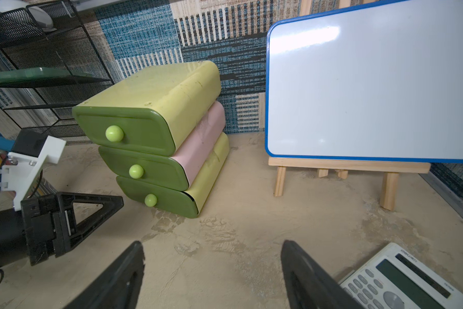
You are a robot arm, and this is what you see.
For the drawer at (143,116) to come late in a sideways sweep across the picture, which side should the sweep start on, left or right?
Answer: right
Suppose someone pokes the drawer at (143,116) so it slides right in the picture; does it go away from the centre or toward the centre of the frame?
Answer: toward the centre
